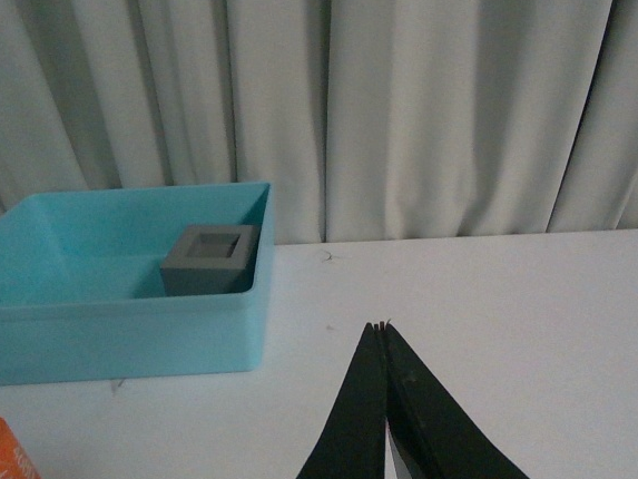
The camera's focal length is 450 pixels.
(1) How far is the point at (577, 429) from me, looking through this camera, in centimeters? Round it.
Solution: The camera is 37 centimeters from the point at (577, 429).
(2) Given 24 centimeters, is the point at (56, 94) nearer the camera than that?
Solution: no
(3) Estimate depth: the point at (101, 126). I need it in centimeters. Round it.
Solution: 54 centimeters.
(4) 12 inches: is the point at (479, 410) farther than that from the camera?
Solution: yes
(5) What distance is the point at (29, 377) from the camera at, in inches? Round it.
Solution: Roughly 17 inches from the viewpoint.
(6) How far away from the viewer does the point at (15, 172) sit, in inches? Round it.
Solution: Somewhere near 22 inches.
